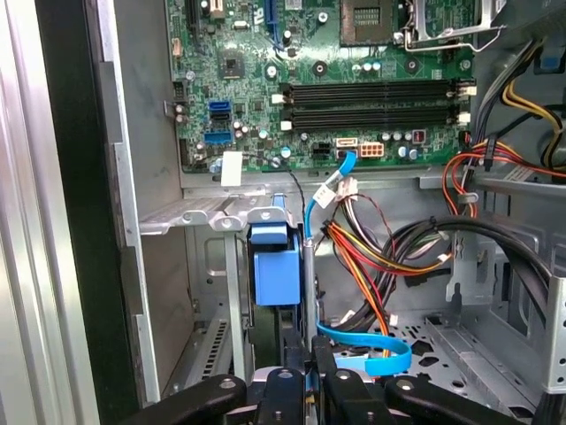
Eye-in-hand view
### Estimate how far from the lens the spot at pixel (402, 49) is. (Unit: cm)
28.3 centimetres

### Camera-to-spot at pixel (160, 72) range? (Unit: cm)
26.5 centimetres

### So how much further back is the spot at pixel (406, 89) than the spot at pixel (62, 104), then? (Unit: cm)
14.6 centimetres

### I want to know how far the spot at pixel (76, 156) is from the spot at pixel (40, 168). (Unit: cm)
1.5 centimetres

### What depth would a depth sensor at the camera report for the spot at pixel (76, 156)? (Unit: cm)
14.2 centimetres

